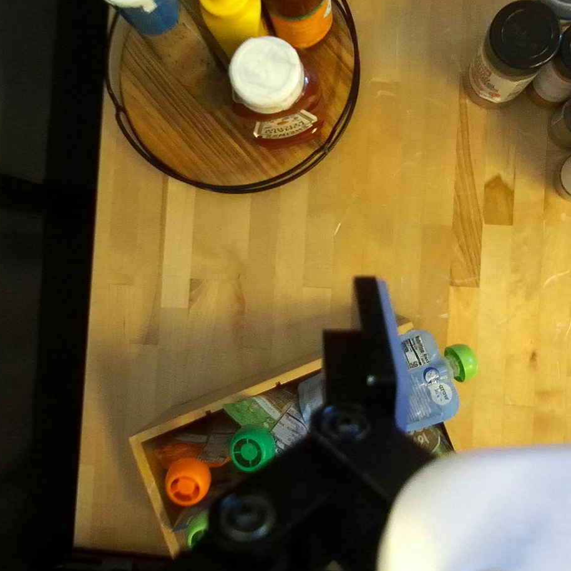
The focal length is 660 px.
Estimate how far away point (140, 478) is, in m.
0.650
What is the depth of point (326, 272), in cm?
64.1
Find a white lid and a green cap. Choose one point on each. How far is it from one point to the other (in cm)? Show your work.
White lid: at (266, 72), depth ≈ 47.4 cm
Green cap: at (253, 446), depth ≈ 47.9 cm
Gap in the image plane ≈ 27.3 cm
Depth gap = 47.9 − 47.4 = 0.5 cm
Distance = √(gap in the image plane² + depth gap²) = √(27.3² + 0.5²) = 27.3 cm
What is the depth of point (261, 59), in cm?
47.4
